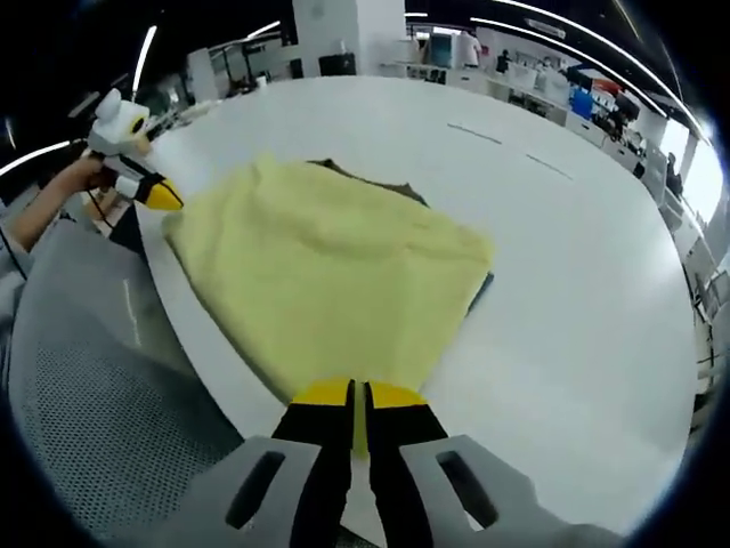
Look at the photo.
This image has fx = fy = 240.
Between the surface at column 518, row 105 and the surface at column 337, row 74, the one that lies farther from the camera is the surface at column 518, row 105.
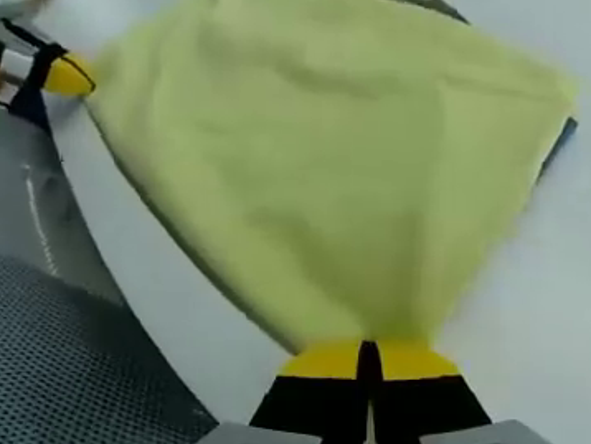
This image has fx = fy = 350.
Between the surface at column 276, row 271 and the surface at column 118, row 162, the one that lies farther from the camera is the surface at column 118, row 162.
